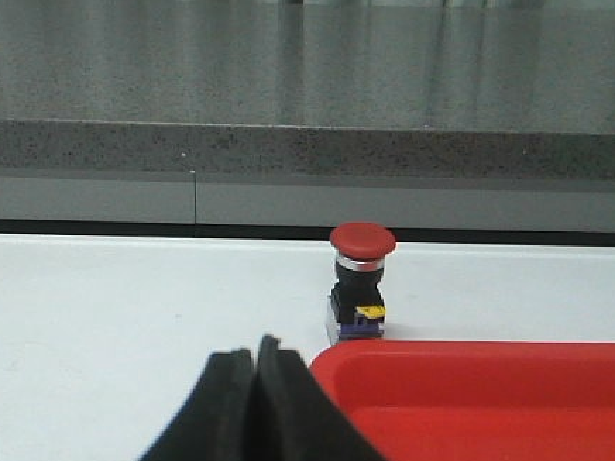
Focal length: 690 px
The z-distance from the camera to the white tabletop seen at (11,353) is 16.3 in.
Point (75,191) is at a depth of 21.7 in.
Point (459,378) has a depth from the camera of 15.2 in.
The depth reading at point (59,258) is 20.5 in.
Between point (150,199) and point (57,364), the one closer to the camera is point (57,364).
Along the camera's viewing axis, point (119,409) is 14.8 in out.
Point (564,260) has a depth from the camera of 22.1 in.
